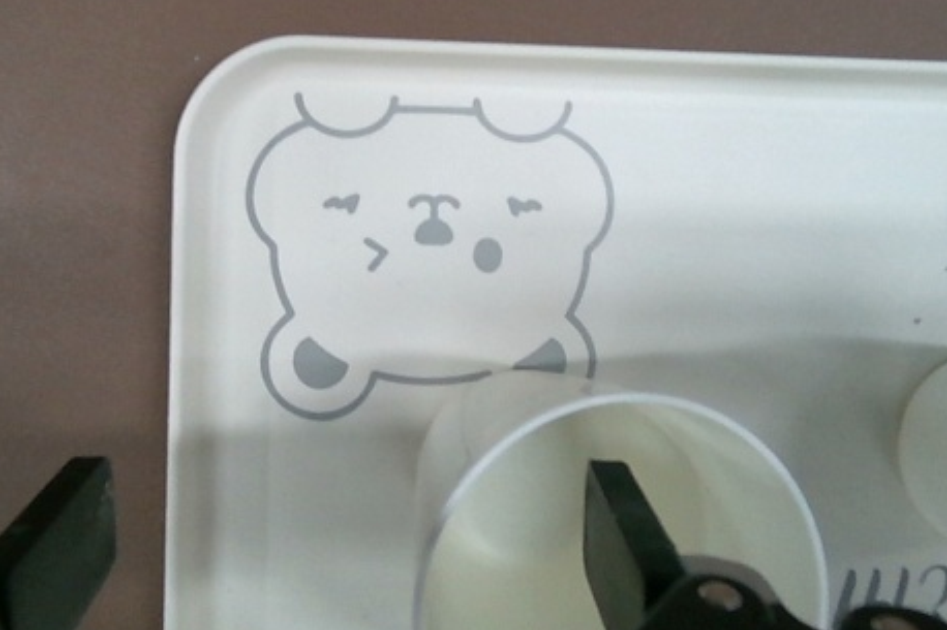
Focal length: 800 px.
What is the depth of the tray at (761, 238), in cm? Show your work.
Physical size ≈ 22.2 cm
Edges: (170, 362), (941, 362)
Apparent size = 941 − 170 = 771 px
Distance from the camera = focal length × physical size ÷ apparent size = 800 × 22.2 ÷ 771 = 23.0 cm
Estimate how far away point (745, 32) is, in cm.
23.6
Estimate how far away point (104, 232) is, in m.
0.22
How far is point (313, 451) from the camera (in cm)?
21.9
